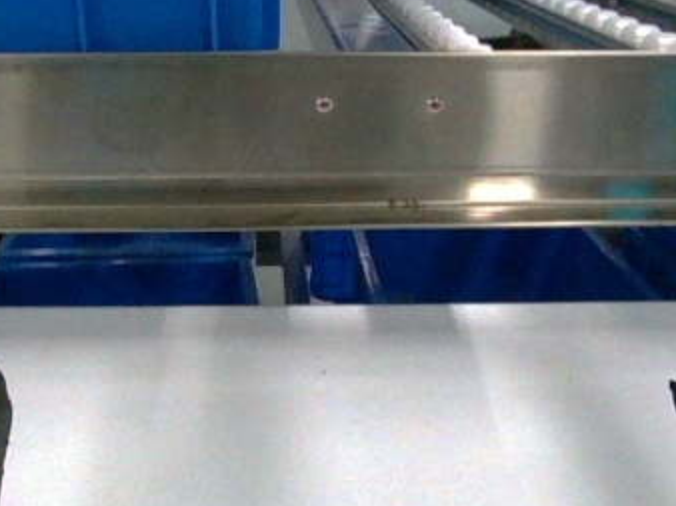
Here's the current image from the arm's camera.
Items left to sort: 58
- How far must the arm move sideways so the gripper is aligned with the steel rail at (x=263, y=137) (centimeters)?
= left: 1.8
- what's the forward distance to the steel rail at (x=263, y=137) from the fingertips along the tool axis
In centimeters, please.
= 31.2
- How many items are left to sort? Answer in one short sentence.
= There are 58 items left to sort.
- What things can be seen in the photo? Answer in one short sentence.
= There are blue plastic bins, a wide metal rail, white rollers and a white flat surface.
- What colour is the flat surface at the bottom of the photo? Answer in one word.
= White
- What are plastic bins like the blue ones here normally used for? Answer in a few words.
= Storing and carrying items
